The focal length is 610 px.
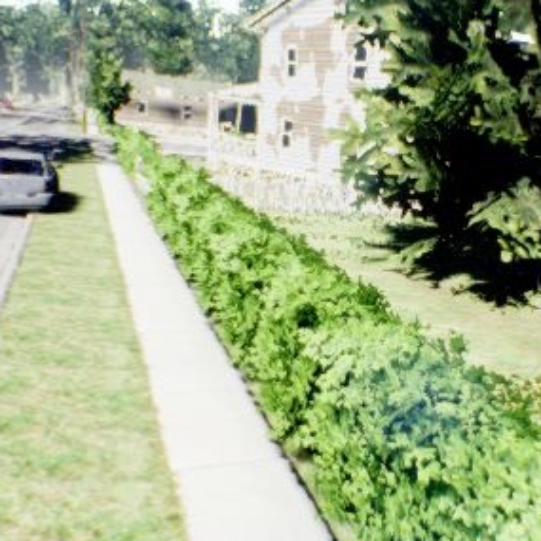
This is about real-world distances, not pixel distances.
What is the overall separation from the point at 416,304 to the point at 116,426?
24.5 ft

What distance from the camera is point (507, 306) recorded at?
12922 mm

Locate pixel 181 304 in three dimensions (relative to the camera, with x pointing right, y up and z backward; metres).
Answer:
(-1.51, -0.63, -11.38)

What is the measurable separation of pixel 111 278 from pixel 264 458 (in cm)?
729

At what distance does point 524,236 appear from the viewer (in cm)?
1182

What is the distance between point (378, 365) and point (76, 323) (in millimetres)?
6487

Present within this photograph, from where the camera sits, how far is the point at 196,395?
778cm

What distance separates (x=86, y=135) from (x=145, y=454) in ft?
180

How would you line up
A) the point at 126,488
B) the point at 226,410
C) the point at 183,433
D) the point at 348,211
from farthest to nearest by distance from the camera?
the point at 348,211 → the point at 226,410 → the point at 183,433 → the point at 126,488

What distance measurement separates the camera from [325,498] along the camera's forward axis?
225 inches

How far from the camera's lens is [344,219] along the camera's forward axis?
2349cm

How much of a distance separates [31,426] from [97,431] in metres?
0.69

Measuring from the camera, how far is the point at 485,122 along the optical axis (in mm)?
11489

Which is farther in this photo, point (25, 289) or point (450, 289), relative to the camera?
point (450, 289)

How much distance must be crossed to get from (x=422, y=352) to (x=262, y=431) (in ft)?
8.87

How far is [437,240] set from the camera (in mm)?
14928

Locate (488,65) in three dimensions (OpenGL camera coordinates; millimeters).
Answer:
(4152, 3870, -11037)

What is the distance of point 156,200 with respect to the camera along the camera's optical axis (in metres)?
17.4

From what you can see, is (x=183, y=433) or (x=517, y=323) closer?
(x=183, y=433)

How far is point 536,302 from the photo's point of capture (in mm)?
13389

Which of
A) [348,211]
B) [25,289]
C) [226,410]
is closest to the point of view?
[226,410]

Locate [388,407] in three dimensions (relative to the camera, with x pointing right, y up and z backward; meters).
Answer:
(0.85, -0.97, -4.20)

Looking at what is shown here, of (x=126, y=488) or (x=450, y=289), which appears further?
(x=450, y=289)
